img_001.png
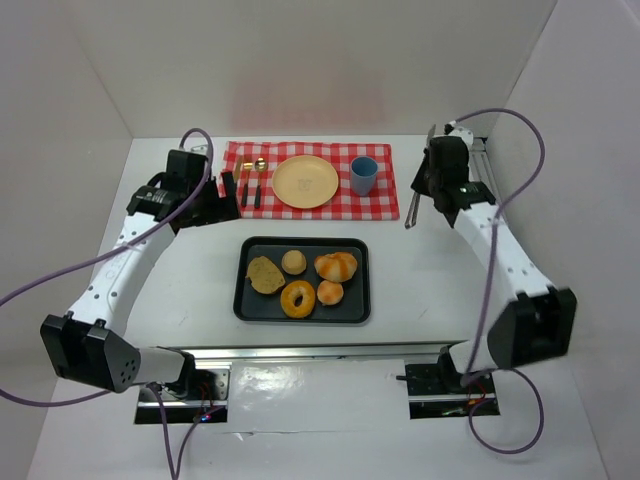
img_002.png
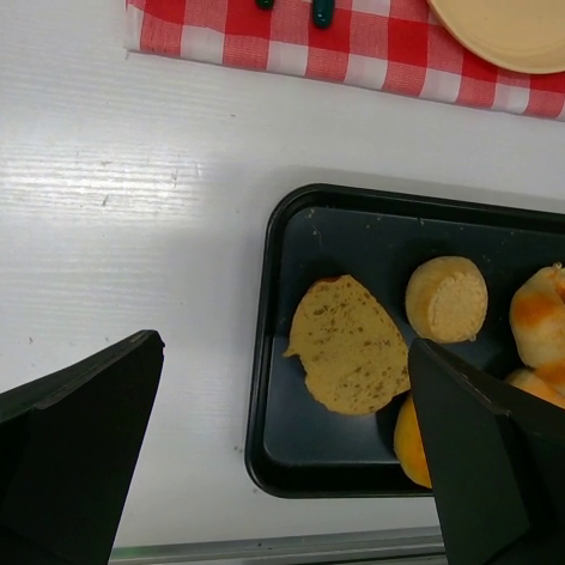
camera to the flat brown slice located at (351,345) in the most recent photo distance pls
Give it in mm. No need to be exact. 347 mm.
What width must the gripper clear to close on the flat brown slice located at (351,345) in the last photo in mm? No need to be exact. 76 mm.
